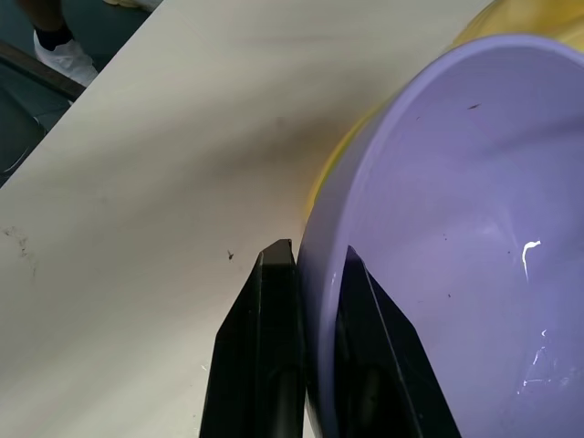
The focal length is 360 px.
How far from pixel (494, 348) is pixel (409, 329)?
(A) 2.1 in
(B) 15.4 in
(C) 4.1 in
(D) 7.9 in
C
How far back from the lens is pixel (494, 111)?
(A) 2.6 in
(B) 4.6 in
(C) 8.1 in
(D) 14.3 in
B
Estimate the camera's range to pixel (559, 330).
(A) 5.9 in
(B) 1.6 in
(C) 3.0 in
A
